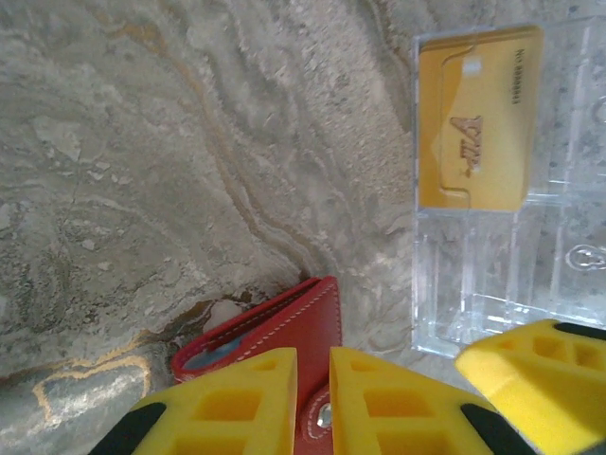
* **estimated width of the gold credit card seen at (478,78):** 2.2 in
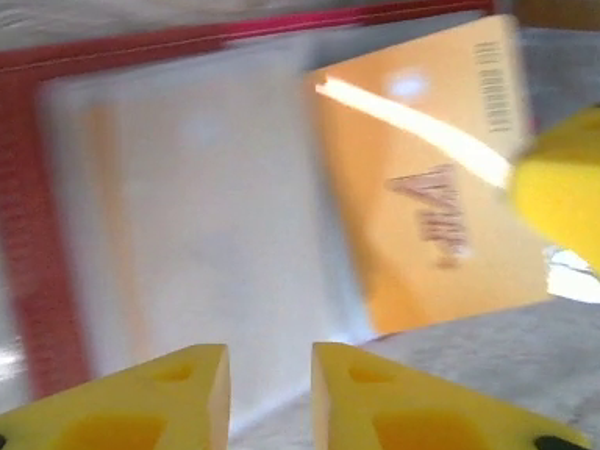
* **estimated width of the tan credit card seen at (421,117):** 1.8 in
